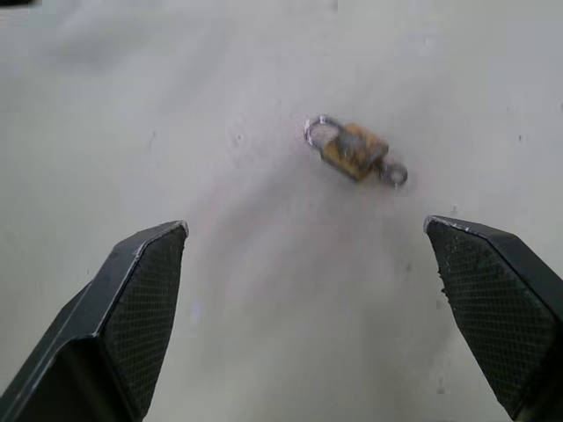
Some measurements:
**Range to the key @ (398, 172) in inches? Roughly is fine.**
6

**Range to the surface at (172, 296) in inches? Roughly is fine.**
3

**Range to the surface at (274, 203) in inches? Roughly is fine.**
6

**Range to the surface at (361, 250) in inches? Roughly is fine.**
5

**Range to the surface at (299, 127) in inches? Roughly is fine.**
7

**Range to the surface at (340, 86) in inches? Roughly is fine.**
7

